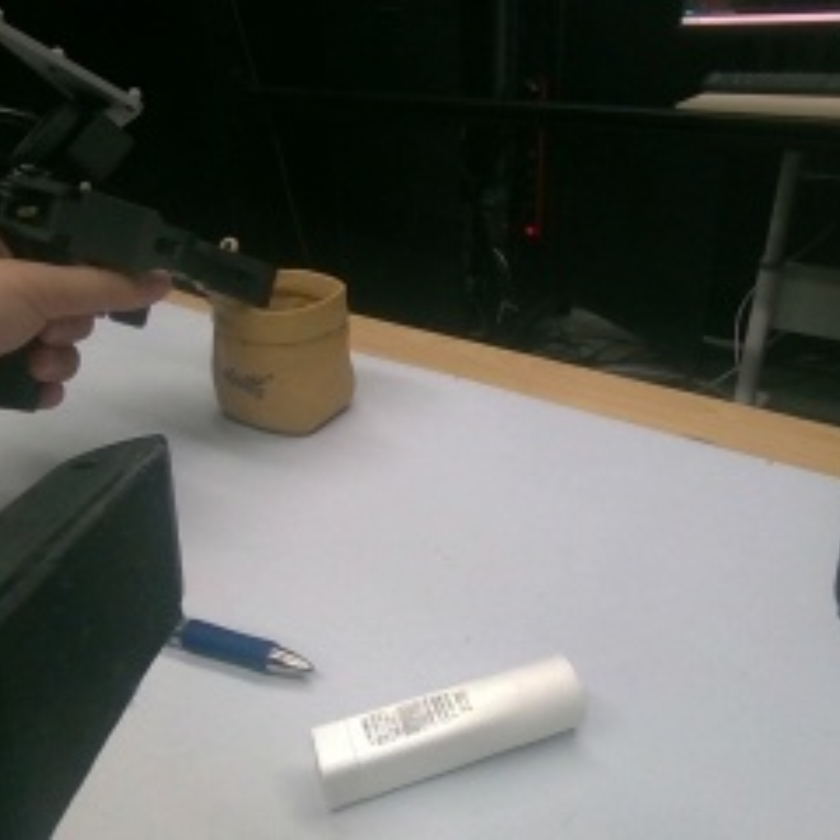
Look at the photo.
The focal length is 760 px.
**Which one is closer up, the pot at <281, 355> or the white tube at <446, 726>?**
The white tube is the nearer one.

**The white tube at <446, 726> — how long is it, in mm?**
I'd put the white tube at <446, 726> at 89 mm.

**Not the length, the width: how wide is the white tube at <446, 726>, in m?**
Somewhere near 0.023 m.

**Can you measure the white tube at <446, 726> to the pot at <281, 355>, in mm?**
Roughly 240 mm in a straight line.

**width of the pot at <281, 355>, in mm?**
79 mm wide.

